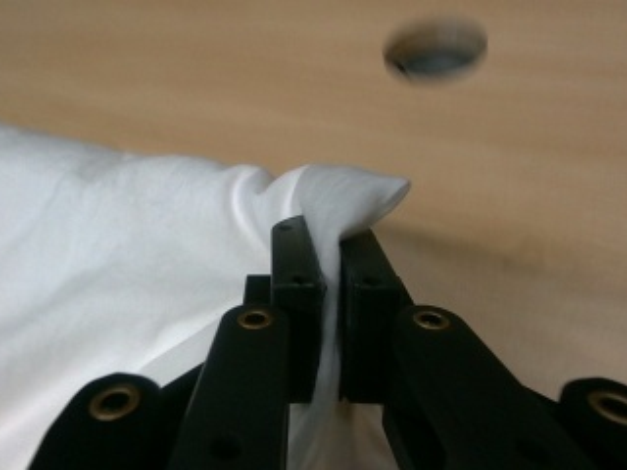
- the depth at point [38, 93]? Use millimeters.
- 336 mm
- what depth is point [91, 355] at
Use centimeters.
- 15.9 cm
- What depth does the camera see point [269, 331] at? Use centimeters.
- 6.8 cm
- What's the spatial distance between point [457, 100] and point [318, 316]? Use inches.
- 7.2 in
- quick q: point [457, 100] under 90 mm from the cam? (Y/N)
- N
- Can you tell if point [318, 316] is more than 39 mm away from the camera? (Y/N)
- Y
